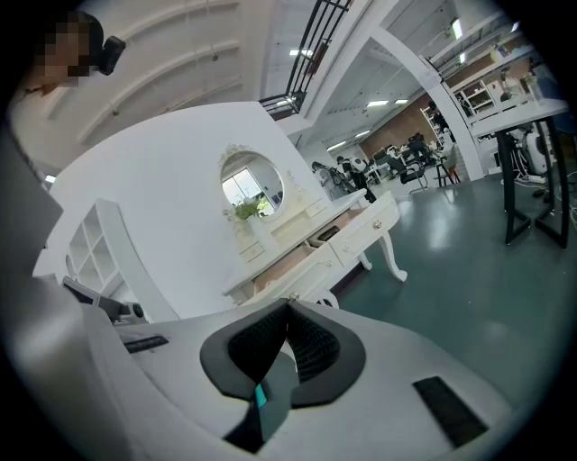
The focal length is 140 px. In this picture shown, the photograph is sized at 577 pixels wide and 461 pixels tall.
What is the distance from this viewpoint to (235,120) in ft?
3.155

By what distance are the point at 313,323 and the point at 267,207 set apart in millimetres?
1012

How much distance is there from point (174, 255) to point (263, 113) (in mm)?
1455

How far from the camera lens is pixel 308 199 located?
1.075m

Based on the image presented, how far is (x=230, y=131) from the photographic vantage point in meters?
0.945

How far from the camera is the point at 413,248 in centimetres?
100.5

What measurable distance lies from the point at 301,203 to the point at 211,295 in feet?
3.352

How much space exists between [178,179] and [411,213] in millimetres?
2691

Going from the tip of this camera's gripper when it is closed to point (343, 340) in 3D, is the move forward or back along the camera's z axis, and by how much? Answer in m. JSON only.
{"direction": "back", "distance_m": 0.053}

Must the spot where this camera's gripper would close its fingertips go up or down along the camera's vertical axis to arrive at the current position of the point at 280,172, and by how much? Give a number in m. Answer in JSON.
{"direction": "up", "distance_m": 0.509}

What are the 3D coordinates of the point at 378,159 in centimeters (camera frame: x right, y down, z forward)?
(337.4, -267.7, 432.5)

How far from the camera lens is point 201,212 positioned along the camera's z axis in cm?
90.2

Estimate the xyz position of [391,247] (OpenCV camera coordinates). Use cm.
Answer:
(68.2, 11.8, 78.3)

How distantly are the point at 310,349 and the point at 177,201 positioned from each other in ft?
3.988

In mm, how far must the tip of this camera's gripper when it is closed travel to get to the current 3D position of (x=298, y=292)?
329

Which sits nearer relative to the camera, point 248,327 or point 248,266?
point 248,327

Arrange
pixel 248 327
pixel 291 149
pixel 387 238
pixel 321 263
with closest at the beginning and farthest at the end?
pixel 248 327 → pixel 321 263 → pixel 387 238 → pixel 291 149

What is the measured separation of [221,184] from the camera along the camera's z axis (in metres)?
0.932

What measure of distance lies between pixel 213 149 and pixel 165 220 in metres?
0.672

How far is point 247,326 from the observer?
0.065 metres

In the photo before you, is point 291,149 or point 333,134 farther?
point 333,134

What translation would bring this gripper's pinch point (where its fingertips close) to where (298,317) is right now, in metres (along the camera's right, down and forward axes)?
(0.013, 0.010, -0.019)

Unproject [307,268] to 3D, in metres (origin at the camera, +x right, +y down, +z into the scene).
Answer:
(0.057, 0.126, 0.422)

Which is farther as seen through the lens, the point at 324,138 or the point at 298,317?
the point at 324,138

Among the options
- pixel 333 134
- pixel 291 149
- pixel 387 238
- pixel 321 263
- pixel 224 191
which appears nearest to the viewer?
pixel 321 263

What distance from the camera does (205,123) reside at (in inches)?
35.23

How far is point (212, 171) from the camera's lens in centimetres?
91.2
